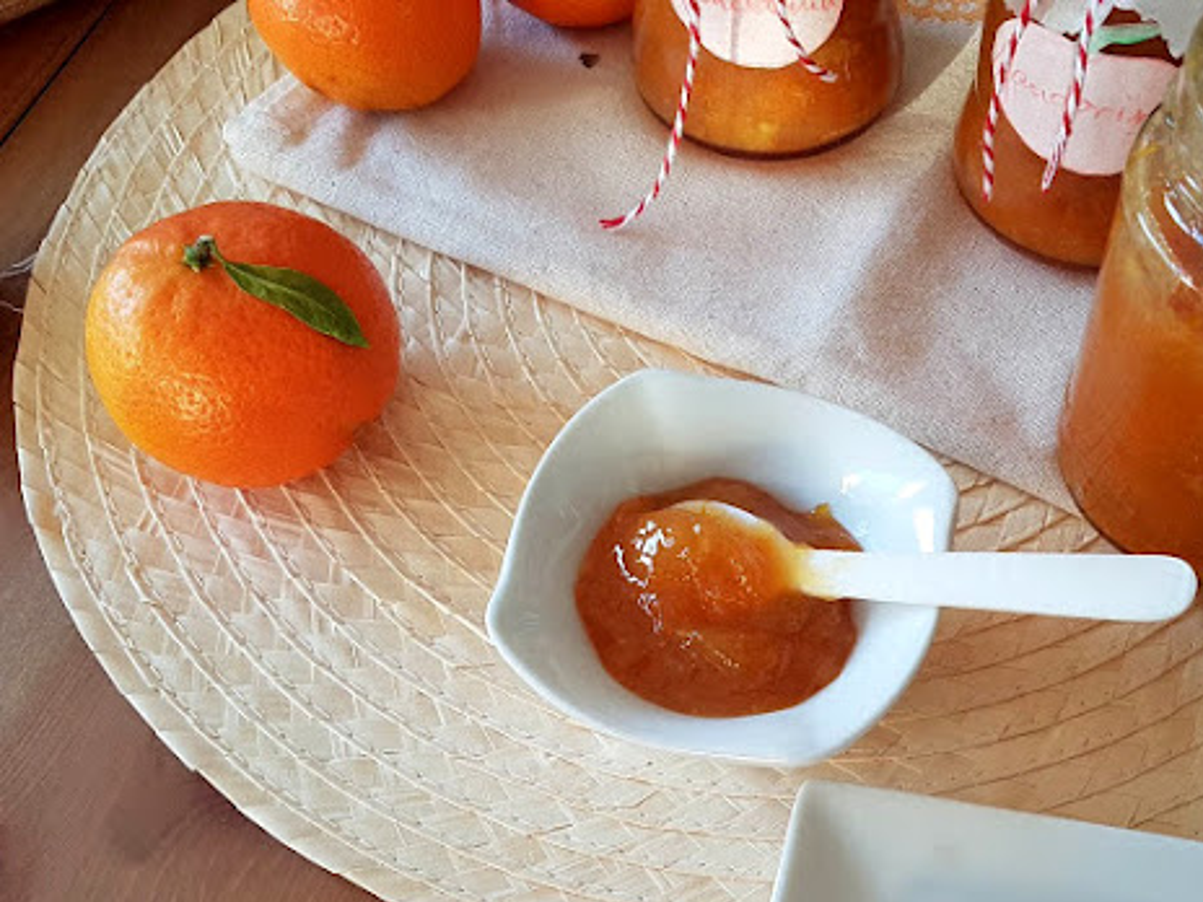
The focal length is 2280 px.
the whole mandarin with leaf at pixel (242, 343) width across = 0.064 m
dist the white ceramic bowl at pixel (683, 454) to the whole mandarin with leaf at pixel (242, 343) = 0.092 m
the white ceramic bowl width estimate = 0.092 m
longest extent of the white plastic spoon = 0.101 m
